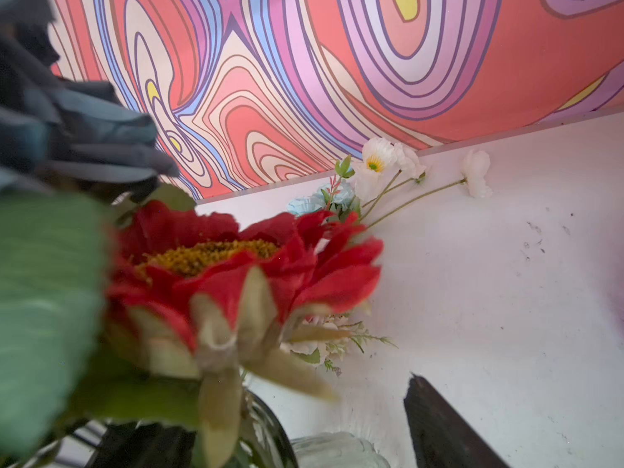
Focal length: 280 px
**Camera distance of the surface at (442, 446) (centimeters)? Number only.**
7.4

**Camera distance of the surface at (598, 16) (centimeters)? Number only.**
33.7

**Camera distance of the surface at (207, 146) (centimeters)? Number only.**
58.4

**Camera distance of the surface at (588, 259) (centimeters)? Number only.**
29.0

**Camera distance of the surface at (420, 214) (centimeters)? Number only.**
40.1

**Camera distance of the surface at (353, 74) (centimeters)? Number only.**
43.2

